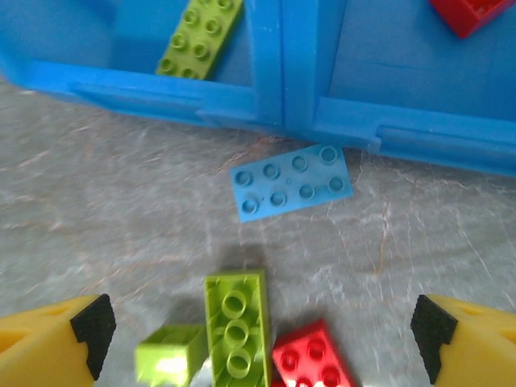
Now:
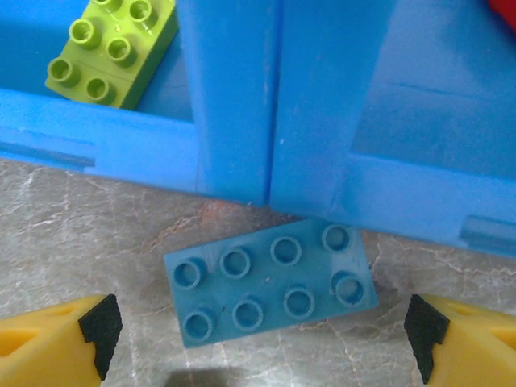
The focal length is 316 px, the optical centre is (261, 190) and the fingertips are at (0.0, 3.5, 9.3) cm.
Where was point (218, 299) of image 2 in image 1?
[260, 192]
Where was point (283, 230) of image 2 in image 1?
[297, 152]
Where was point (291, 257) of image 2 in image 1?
[302, 166]
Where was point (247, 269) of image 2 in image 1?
[277, 174]
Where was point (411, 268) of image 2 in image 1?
[381, 180]
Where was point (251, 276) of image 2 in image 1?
[279, 178]
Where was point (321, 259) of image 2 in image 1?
[319, 167]
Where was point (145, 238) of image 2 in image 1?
[215, 166]
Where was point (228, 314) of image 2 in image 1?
[266, 199]
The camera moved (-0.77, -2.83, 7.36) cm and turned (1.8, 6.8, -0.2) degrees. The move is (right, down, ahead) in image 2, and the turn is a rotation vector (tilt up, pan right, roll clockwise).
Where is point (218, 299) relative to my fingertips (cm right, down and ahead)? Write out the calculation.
Match in image 1: (260, 192)
Lens distortion: small
With the camera's turn undone = (260, 192) rotated by (-1.8, -6.8, 0.2) degrees = (222, 202)
Disparity in y = 202 - 299 = -97 px
Pixels from centre = 202 - 190 = 12 px
Depth = (focal length × move down - pixels from centre × move ahead) / disparity = (316 × (-2.83) - 12 × 7.36) / (-97) = (-894.28 - 88.32) / (-97) = -982.6 / (-97) = 10.1 cm
Right of the camera = (x - centre x) × depth / focal length = (218 - 261) × 10.1 / 316 = -1.4 cm
Down from the camera = (y - centre y) × depth / focal length = (299 - 190) × 10.1 / 316 = 3.5 cm
From the fingertips = (right, down, depth) - fingertips = (-1.4, 3.5, 10.1) - (0.0, 3.5, 9.3) = (-1.4, 0.0, 0.8) cm
Between the fingers? maybe
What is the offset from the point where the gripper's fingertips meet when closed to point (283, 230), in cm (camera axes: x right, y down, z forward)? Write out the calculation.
Match in image 1: (297, 152)
Lens distortion: small
With the camera's turn undone = (297, 152) rotated by (-1.8, -6.8, 0.2) degrees = (259, 162)
Disparity in y = 162 - 230 = -68 px
Pixels from centre = 162 - 190 = -28 px
Depth = (focal length × move down - pixels from centre × move ahead) / disparity = (316 × (-2.83) - (-28) × 7.36) / (-68) = (-894.28 - (-206.08)) / (-68) = -688.2 / (-68) = 10.1 cm
Right of the camera = (x - centre x) × depth / focal length = (283 - 261) × 10.1 / 316 = 0.7 cm
Down from the camera = (y - centre y) × depth / focal length = (230 - 190) × 10.1 / 316 = 1.3 cm
From the fingertips = (right, down, depth) - fingertips = (0.7, 1.3, 10.1) - (0.0, 3.5, 9.3) = (0.7, -2.2, 0.8) cm
Between the fingers? no
